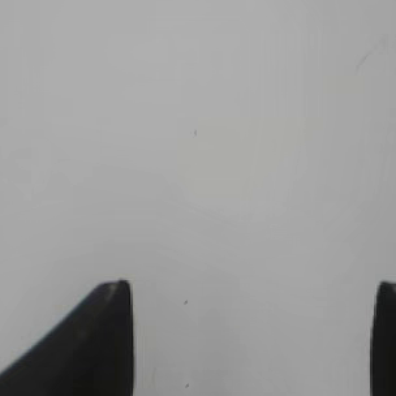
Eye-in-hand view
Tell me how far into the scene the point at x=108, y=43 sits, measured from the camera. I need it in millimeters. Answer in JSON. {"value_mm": 497}
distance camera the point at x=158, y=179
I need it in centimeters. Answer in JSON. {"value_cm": 41.5}
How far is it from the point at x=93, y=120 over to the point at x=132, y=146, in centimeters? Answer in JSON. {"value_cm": 3.7}
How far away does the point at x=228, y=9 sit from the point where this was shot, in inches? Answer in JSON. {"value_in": 20.7}
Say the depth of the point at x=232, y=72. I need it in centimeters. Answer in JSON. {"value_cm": 47.9}
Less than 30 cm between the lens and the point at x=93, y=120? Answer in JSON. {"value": false}
